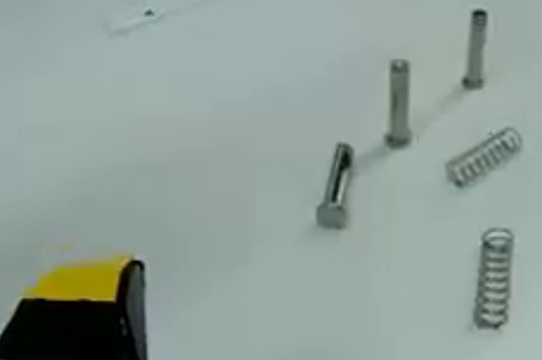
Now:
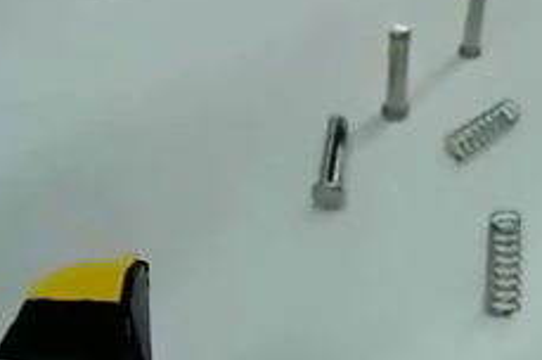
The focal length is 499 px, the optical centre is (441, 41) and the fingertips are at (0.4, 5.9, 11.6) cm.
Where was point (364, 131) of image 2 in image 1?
[368, 157]
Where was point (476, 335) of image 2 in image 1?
[467, 346]
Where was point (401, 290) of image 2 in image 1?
[397, 302]
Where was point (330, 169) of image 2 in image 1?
[334, 192]
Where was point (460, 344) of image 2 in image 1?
[450, 352]
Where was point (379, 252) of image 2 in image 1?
[378, 268]
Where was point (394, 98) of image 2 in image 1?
[396, 126]
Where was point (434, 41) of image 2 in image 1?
[437, 73]
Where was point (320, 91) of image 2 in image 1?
[326, 121]
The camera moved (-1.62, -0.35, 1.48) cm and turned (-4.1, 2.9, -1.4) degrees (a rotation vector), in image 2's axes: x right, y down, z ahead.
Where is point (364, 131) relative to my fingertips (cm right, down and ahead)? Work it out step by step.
In image 1: (368, 157)
Lens distortion: small
With the camera's turn undone = (368, 157) rotated by (4.1, -2.9, 1.4) degrees = (341, 119)
Parallax in x = 341 - 364 = -23 px
Pixels from centre = 341 - 441 = -100 px
Depth = (focal length * move right - pixels from centre * move ahead) / parallax = (499 * (-1.62) - (-100) * 1.48) / (-23) = (-808.38 - (-148)) / (-23) = -660.38 / (-23) = 28.7 cm
Right of the camera = (x - centre x) * depth / focal length = (364 - 441) * 28.7 / 499 = -4.4 cm
Down from the camera = (y - centre y) * depth / focal length = (131 - 41) * 28.7 / 499 = 5.2 cm
Offset = (right, down, depth) - fingertips = (-4.4, 5.2, 28.7) - (0.4, 5.9, 11.6) = (-4.8, -0.7, 17.1) cm
Between the fingers? no
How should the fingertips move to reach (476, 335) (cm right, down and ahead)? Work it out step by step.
In image 1: (467, 346)
Lens distortion: large, but it mostly cancels out here
With the camera's turn undone = (467, 346) rotated by (4.1, -2.9, 1.4) degrees = (434, 299)
Parallax in x = 434 - 476 = -42 px
Pixels from centre = 434 - 441 = -7 px
Depth = (focal length * move right - pixels from centre * move ahead) / parallax = (499 * (-1.62) - (-7) * 1.48) / (-42) = (-808.38 - (-10.36)) / (-42) = -798.02 / (-42) = 19.0 cm
Right of the camera: about 1.5 cm
Down from the camera: about 12.8 cm
Offset = (right, down, depth) - fingertips = (1.5, 12.8, 19.0) - (0.4, 5.9, 11.6) = (1.1, 6.9, 7.4) cm
Between the fingers? no
